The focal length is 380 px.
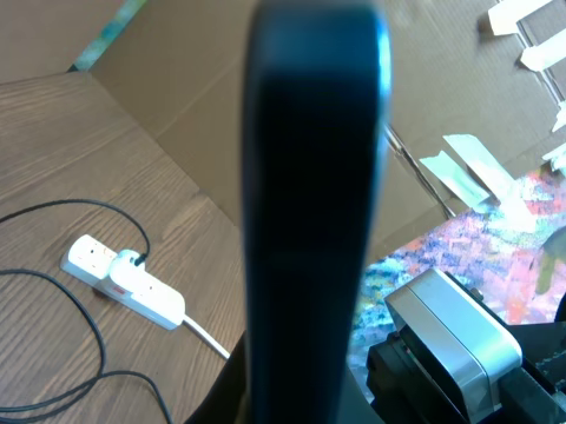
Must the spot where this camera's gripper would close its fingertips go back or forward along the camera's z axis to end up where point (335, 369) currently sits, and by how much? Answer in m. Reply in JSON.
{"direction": "back", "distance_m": 0.038}

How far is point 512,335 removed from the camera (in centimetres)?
12.8

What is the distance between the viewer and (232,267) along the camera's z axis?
86.8 centimetres

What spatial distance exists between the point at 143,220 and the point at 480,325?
680mm

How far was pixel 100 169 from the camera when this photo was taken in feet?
2.324

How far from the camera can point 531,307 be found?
105.7 centimetres

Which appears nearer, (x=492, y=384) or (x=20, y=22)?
(x=492, y=384)

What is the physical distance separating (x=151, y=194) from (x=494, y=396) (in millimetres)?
749

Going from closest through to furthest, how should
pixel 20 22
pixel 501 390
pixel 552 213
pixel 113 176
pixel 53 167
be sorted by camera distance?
pixel 501 390 < pixel 20 22 < pixel 53 167 < pixel 113 176 < pixel 552 213

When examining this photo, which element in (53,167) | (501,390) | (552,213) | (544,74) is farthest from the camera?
(552,213)

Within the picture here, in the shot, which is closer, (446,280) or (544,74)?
(446,280)

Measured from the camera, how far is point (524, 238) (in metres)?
0.972

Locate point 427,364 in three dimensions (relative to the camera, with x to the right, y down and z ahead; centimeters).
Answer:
(5.4, 5.7, 14.3)

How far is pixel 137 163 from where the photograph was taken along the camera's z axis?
80.9 cm

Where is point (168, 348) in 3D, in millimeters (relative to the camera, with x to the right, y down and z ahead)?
(-181, 214, 596)

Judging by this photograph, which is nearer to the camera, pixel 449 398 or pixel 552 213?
pixel 449 398

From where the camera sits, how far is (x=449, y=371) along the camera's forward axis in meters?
0.121

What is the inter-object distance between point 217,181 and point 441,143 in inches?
20.80

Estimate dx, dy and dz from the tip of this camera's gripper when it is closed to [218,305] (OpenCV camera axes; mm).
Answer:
(-124, 151, 658)

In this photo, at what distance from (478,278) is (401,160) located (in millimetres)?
409

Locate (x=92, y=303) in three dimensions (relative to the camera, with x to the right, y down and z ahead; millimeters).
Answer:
(-271, 130, 534)

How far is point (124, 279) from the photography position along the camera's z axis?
1.766 feet

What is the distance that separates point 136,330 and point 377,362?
48.0 centimetres

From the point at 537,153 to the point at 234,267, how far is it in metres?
0.725

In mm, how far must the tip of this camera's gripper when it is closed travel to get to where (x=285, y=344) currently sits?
43

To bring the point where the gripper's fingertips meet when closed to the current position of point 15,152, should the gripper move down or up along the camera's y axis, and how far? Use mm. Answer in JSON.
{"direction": "up", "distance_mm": 126}

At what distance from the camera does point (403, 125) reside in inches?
33.82
